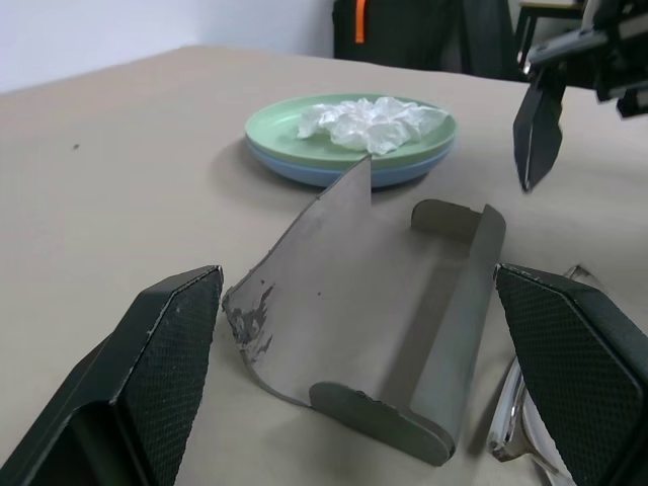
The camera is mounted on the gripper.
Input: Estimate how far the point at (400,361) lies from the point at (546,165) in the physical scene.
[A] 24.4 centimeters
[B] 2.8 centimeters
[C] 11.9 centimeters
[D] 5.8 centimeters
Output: [C]
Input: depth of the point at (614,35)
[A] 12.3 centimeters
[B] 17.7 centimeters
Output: [B]
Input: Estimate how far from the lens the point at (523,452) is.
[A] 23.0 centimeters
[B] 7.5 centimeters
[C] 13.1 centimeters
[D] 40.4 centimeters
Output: [C]
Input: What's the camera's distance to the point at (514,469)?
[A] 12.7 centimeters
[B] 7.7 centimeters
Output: [A]
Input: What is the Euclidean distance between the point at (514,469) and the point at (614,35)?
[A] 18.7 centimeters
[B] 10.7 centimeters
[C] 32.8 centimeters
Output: [A]
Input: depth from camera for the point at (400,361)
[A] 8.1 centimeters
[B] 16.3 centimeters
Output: [B]
